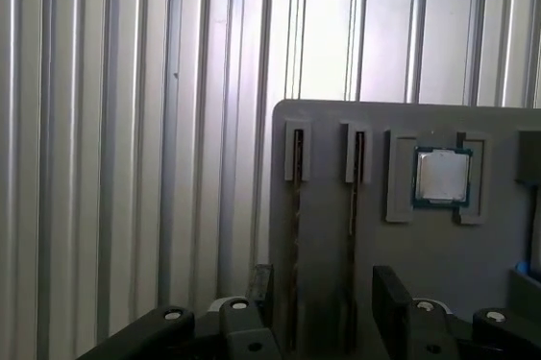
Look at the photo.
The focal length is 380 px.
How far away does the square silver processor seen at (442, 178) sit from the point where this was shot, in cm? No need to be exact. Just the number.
23

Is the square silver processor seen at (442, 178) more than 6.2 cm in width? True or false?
False.

